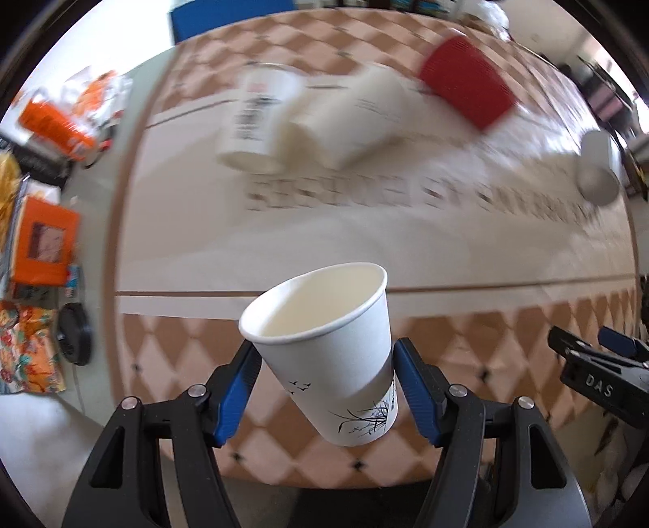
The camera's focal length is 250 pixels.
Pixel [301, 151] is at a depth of 228 mm.
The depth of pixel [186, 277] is 223 mm.
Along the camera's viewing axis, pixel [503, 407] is 61 mm out.
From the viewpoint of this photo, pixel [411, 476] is 191 mm away.
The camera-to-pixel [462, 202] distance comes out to 215 mm.
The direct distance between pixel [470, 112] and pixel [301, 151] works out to 191 mm.
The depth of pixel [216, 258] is 223 mm.
